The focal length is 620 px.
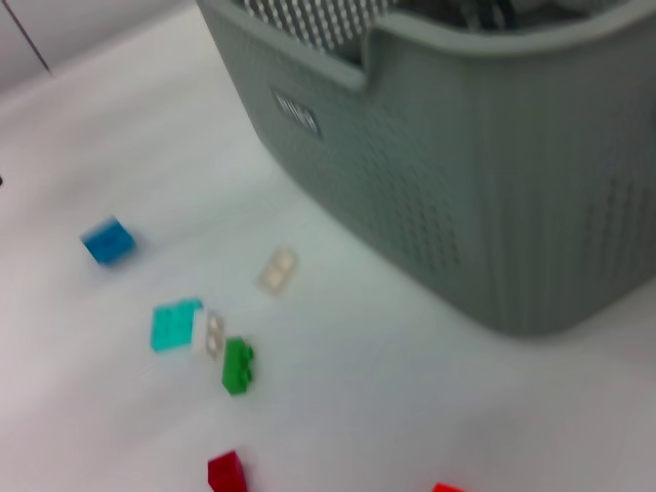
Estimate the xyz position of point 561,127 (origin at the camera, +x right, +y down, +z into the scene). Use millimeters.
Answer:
(87, -46, 239)

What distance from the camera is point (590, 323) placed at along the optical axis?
34.2cm

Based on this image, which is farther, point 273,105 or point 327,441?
point 273,105

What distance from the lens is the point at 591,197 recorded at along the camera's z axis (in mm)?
264

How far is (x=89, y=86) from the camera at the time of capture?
2.436 ft

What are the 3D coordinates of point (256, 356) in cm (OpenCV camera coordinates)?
(-4.9, 6.7, 39.0)

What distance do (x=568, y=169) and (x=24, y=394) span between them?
0.370 m

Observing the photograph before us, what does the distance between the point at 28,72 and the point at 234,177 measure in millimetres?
423

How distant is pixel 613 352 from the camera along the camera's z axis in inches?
12.86

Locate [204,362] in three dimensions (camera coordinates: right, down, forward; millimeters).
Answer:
(-83, 72, 398)

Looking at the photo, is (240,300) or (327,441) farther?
(240,300)

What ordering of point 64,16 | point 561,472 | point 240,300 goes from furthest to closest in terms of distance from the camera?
1. point 64,16
2. point 240,300
3. point 561,472

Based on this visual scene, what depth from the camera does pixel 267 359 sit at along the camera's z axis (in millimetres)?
386

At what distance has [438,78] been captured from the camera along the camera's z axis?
0.779ft

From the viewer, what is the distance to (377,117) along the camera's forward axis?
0.951ft

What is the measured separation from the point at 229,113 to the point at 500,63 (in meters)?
0.429

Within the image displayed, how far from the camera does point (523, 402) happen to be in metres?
0.321

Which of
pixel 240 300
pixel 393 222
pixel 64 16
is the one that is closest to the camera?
pixel 393 222

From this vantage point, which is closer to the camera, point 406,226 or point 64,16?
point 406,226

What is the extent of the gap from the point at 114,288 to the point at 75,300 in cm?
3.1

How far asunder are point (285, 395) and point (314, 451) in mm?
42

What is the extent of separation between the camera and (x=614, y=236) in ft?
0.947
